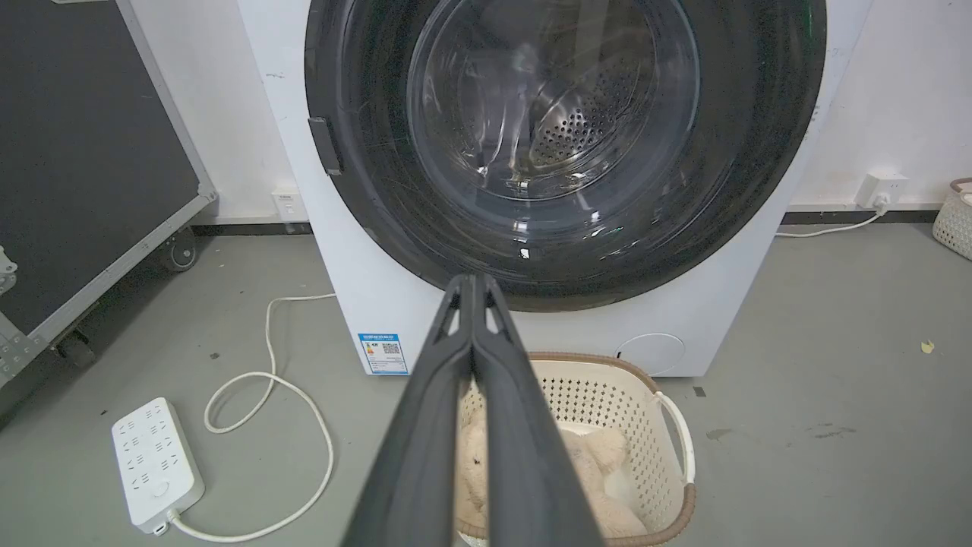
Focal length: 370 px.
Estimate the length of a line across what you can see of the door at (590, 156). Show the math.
Physical span ≈ 48.3 cm
Opposite edges: (320, 156), (793, 156)
Apparent span = 793 - 320 = 473 px
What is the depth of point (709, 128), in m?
0.38
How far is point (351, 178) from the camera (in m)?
0.42
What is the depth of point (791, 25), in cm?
30.0
